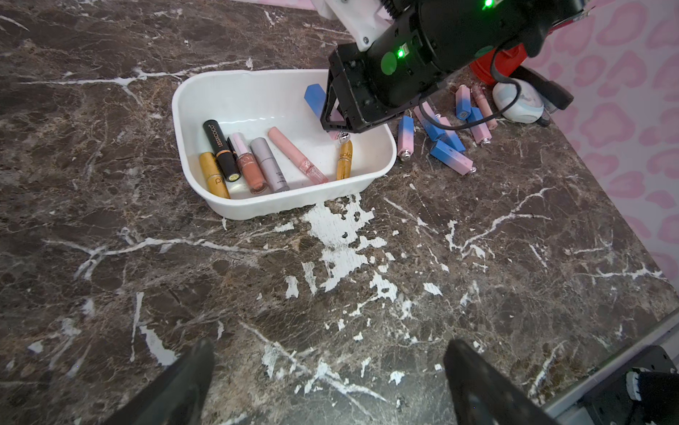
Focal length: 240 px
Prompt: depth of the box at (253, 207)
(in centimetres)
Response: 24.0

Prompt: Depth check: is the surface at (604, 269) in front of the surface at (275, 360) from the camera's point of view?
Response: no

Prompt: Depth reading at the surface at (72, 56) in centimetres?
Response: 30.5

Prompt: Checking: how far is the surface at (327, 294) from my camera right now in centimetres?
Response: 28.0

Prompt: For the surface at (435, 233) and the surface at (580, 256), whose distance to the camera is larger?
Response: surface at (580, 256)

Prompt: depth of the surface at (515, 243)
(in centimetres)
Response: 39.5

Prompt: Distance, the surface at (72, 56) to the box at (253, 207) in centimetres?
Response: 33.0

